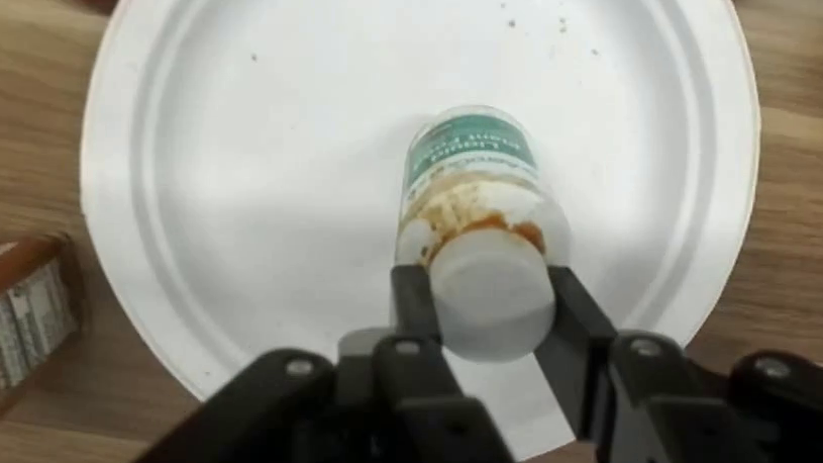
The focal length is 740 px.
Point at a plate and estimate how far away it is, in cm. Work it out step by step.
Pixel: (297, 88)
Opposite edges: (82, 139), (751, 66)
Size in pixels = √((751 - 82)² + (139 - 66)²) = 673 px
Real size ≈ 21.3 cm
Depth = focal length × real size / size in pixels = 740 × 21.3 / 673 = 23.4 cm
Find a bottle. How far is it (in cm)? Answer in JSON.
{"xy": [473, 176], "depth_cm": 17.6}
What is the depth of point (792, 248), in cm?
26.2
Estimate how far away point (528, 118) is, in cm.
25.4
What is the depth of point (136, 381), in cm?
28.3
